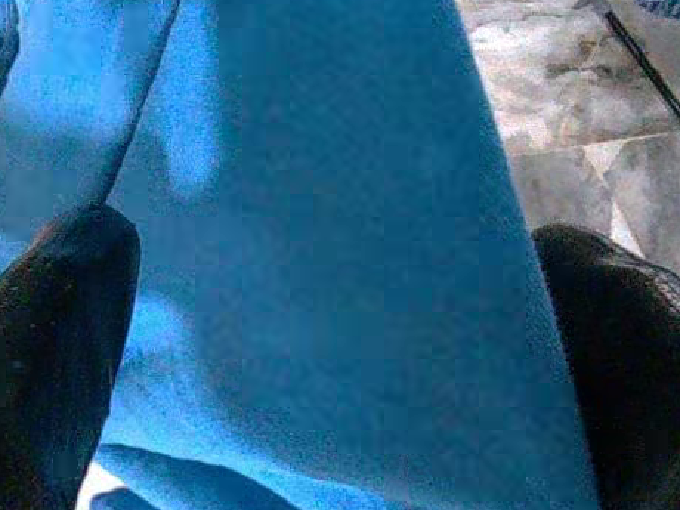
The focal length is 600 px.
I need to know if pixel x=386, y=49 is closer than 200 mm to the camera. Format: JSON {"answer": true}
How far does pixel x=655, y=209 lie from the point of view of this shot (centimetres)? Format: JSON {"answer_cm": 110.4}
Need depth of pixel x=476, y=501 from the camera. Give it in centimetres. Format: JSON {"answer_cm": 7.9}
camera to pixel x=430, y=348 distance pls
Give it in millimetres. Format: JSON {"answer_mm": 84}
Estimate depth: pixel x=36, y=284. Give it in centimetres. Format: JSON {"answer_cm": 6.8}
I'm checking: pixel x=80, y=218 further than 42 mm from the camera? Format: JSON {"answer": true}
